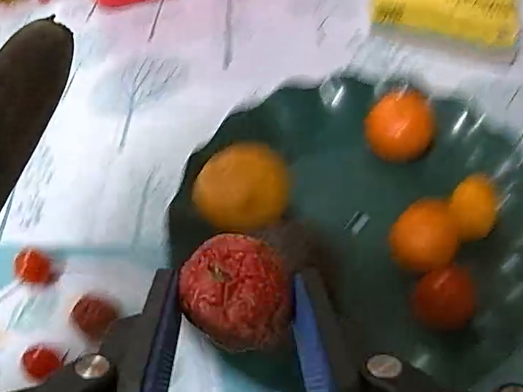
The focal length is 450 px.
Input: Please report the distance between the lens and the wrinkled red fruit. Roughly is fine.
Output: 11 cm
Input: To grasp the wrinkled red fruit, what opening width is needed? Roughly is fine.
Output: 3 cm
